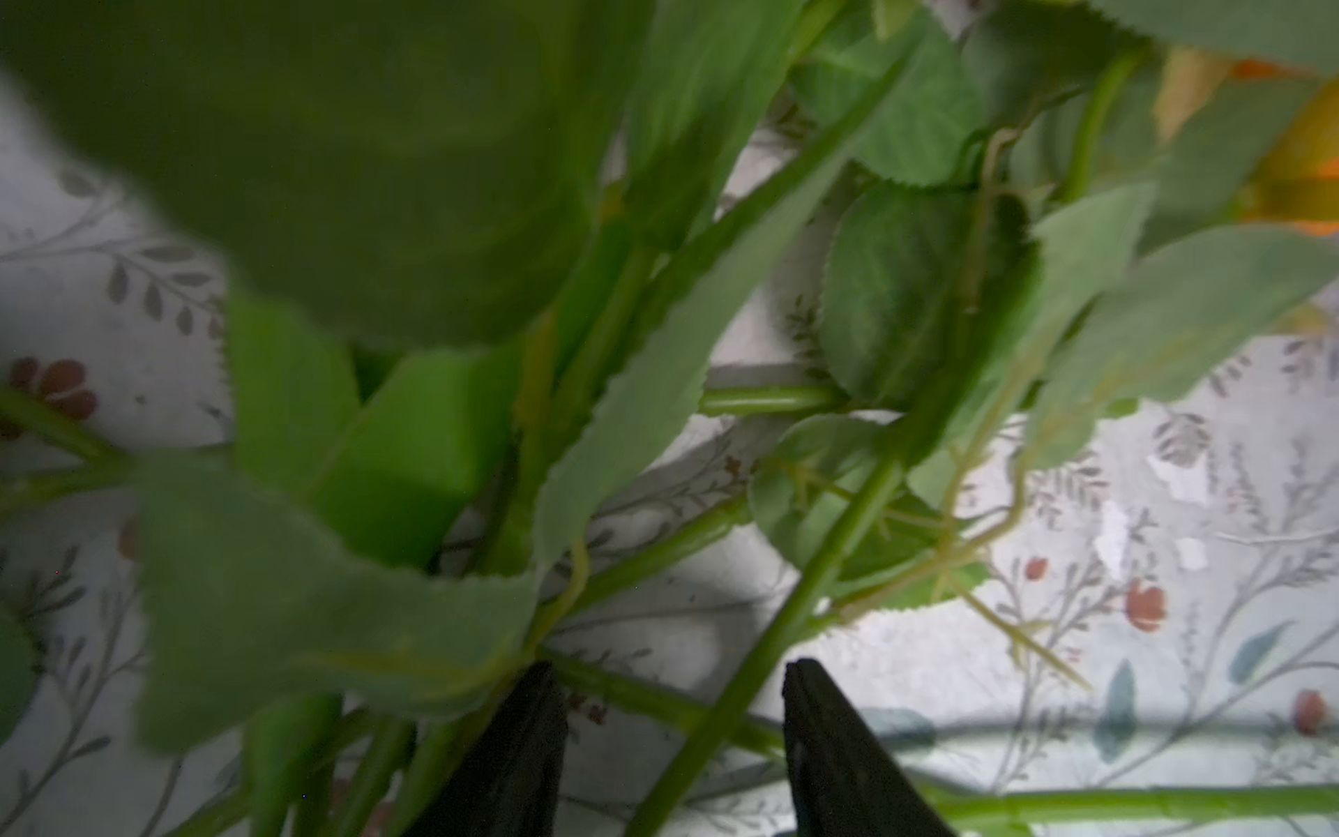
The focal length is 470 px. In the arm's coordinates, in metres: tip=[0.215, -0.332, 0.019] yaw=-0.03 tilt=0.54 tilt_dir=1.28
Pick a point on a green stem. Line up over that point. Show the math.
Green stem: at (1127, 62)
Going straight down, the gripper lands at: (663, 667)
Gap right in the picture ≈ 0.071 m
Gap up in the picture ≈ 0.104 m
Picture right, in the arm's axes = (cos(yaw), sin(yaw)) = (cos(-0.03), sin(-0.03)) = (1.000, -0.030)
Picture up, in the arm's axes = (-sin(yaw), cos(yaw)) = (0.030, 1.000)
Move = gap right × picture right + gap up × picture up = 0.071 × (1.000, -0.030) + 0.104 × (0.030, 1.000) = (0.074, 0.102) m
New position = tip + move = (0.215, -0.332) + (0.074, 0.102) = (0.289, -0.230) m
Length of the move = √(0.074² + 0.102²) = 0.126 m
Lined up before moving (within 0.02 m)? 0.126 ≥ 0.02, so no
